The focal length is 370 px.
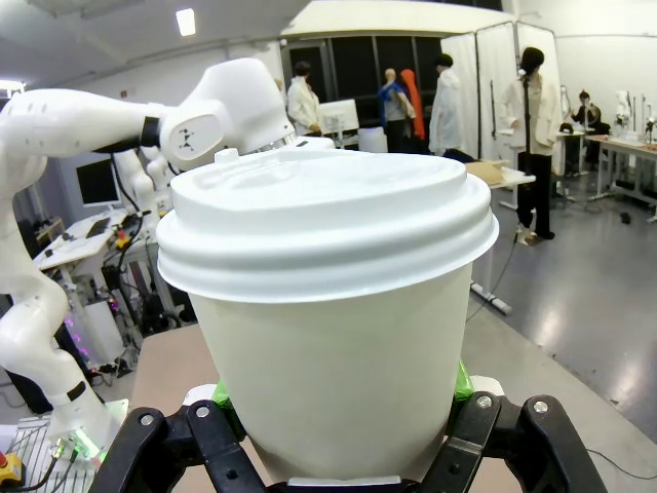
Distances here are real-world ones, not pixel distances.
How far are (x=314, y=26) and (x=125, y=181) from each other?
4.920 m

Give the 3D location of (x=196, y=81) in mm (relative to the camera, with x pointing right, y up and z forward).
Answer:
(-2154, 2847, 5412)

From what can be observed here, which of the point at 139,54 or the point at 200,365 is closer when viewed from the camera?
the point at 200,365

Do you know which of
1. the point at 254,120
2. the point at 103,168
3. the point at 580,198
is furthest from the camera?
the point at 580,198

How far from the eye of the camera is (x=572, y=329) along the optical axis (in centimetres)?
196.3

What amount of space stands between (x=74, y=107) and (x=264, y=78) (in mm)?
255

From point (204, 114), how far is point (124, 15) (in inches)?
146.55

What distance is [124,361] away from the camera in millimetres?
2164

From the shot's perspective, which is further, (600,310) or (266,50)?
(266,50)

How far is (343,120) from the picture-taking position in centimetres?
491.0

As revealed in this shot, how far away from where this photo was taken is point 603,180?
13.996 feet

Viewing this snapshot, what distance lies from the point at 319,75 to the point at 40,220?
4979mm

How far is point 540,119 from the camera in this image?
2.533m

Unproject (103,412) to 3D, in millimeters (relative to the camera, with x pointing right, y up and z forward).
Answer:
(-526, -365, 710)

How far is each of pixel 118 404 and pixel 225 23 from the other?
4.982 m

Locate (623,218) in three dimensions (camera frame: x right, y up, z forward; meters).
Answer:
(3.411, 0.435, 3.349)

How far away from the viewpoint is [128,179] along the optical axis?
190.9 centimetres

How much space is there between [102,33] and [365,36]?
4.480 meters

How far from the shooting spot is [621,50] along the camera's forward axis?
3491 mm

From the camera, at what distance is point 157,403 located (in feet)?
2.163

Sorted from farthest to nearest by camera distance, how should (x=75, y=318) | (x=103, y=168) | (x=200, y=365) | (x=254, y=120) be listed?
(x=103, y=168)
(x=75, y=318)
(x=200, y=365)
(x=254, y=120)

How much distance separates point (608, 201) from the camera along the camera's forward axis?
12.761ft
